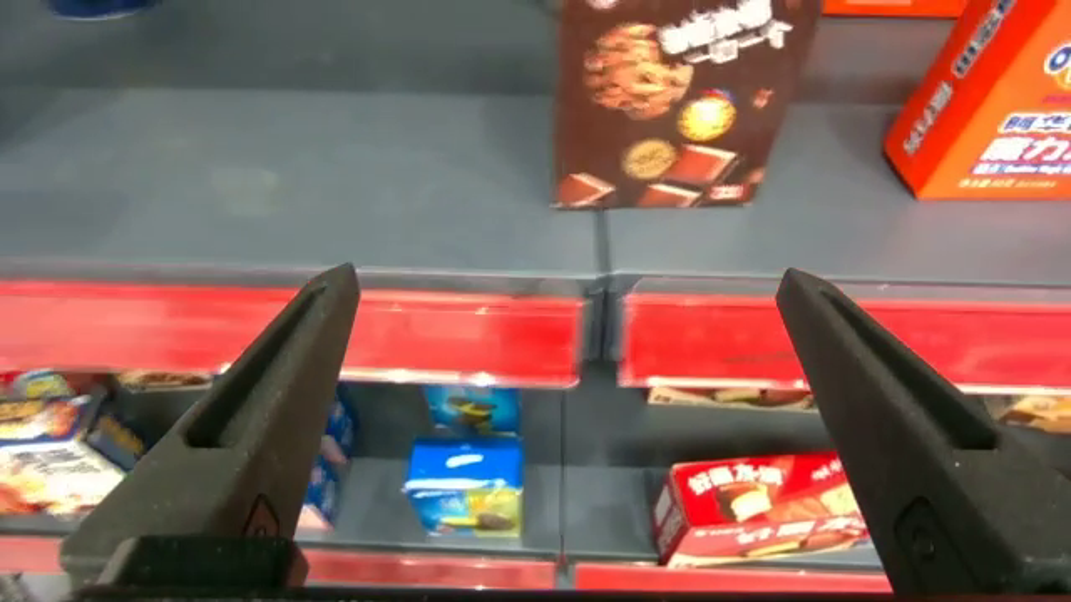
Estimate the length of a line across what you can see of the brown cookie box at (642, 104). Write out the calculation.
Actual size: about 8.7 cm
Edges: (558, 104), (787, 104)
Size in the image = 787 - 558 = 229 px
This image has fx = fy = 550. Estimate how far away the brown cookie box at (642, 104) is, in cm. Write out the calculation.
Depth = focal length * actual size / size in the image = 550 * 8.7 / 229 = 20.9 cm
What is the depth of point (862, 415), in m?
0.094
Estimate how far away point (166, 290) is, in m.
0.232
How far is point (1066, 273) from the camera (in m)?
0.215
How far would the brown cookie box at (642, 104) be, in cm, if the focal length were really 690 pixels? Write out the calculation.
Depth = focal length * actual size / size in the image = 690 * 8.7 / 229 = 26.2 cm
